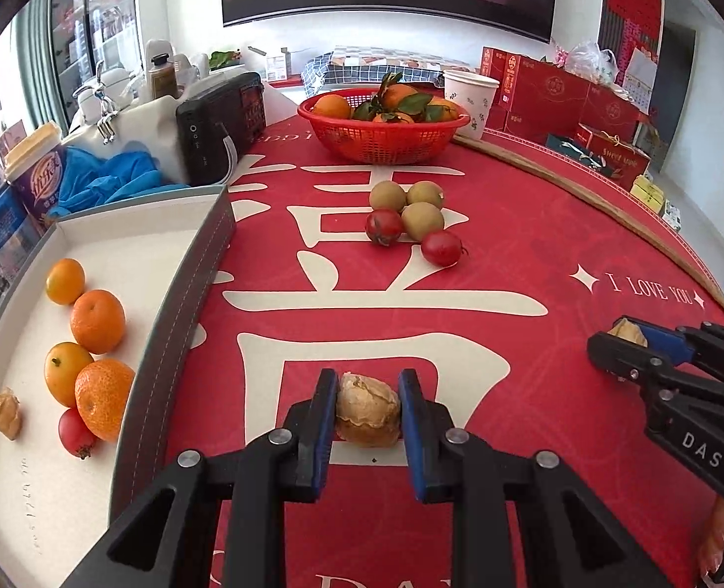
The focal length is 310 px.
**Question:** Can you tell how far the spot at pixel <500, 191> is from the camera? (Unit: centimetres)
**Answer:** Depth: 24.3cm.

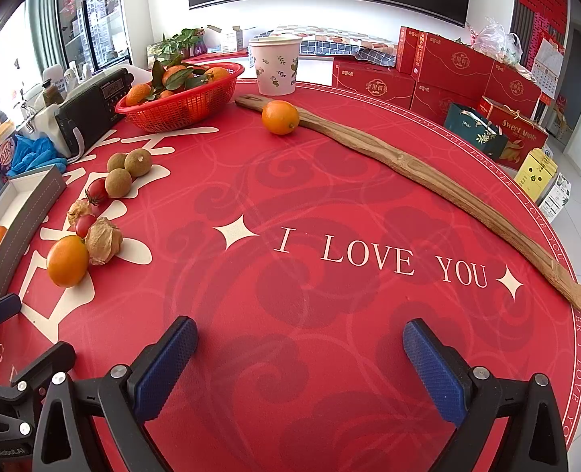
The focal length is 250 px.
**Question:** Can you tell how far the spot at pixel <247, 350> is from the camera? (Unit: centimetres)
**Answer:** Depth: 10.5cm.

